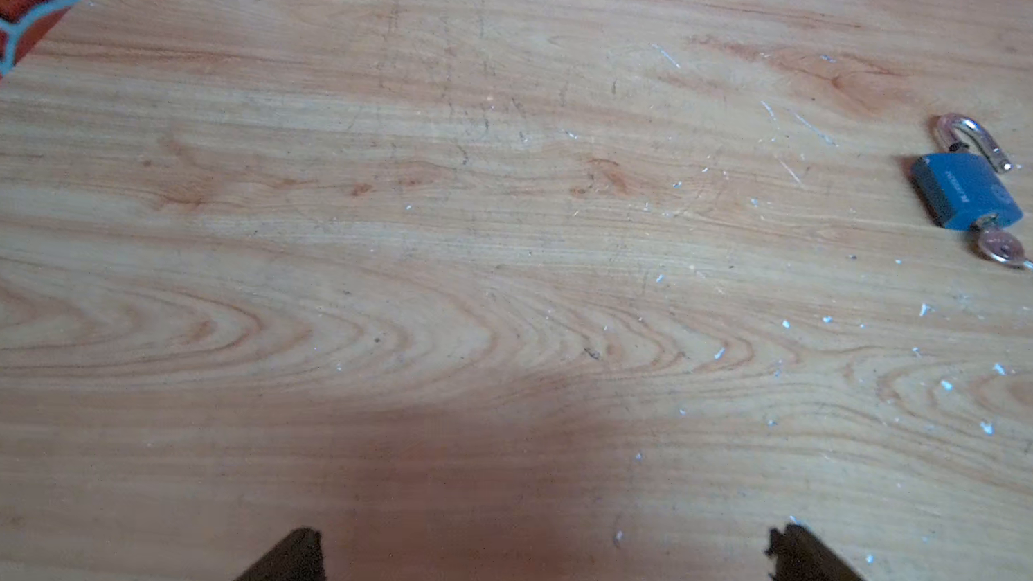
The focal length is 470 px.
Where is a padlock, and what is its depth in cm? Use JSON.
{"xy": [966, 197], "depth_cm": 21.8}
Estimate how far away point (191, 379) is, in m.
0.161
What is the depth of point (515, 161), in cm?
22.3
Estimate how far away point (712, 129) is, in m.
0.246
